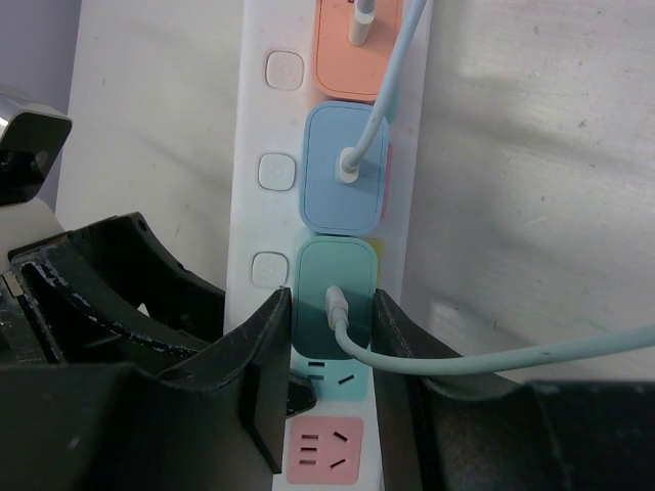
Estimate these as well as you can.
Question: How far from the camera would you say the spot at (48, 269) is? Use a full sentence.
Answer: The camera sees the spot at (48, 269) at a depth of 139mm.

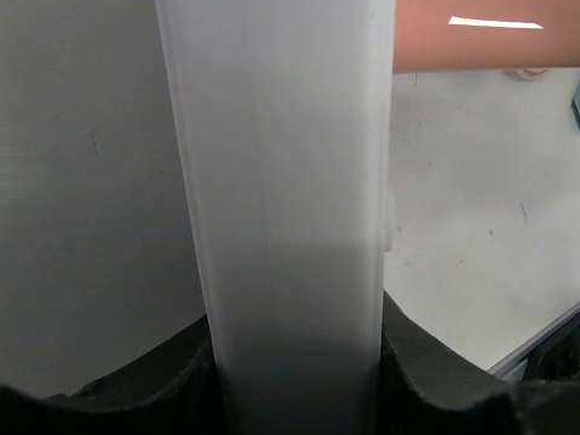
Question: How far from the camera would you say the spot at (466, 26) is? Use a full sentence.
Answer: The camera sees the spot at (466, 26) at a depth of 83mm.

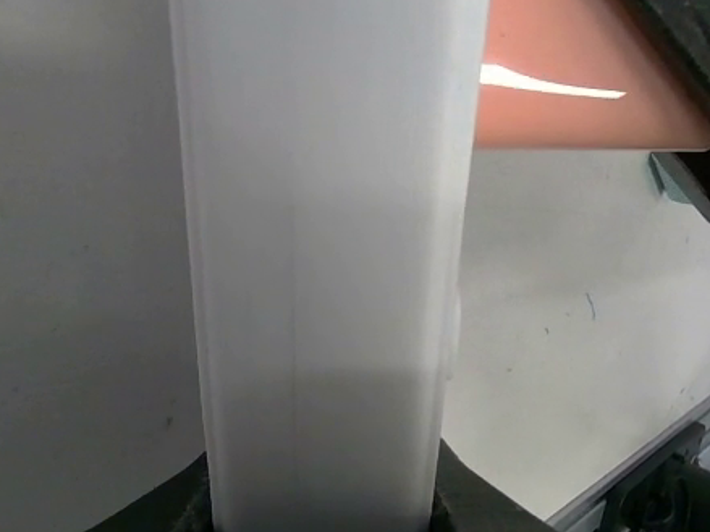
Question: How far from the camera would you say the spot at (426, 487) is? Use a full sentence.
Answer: The camera sees the spot at (426, 487) at a depth of 82mm.

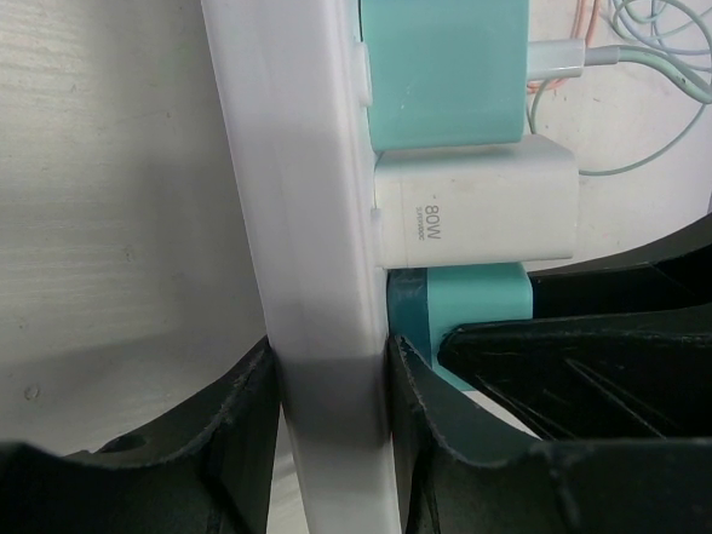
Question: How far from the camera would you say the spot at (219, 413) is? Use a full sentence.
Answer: The camera sees the spot at (219, 413) at a depth of 86mm.

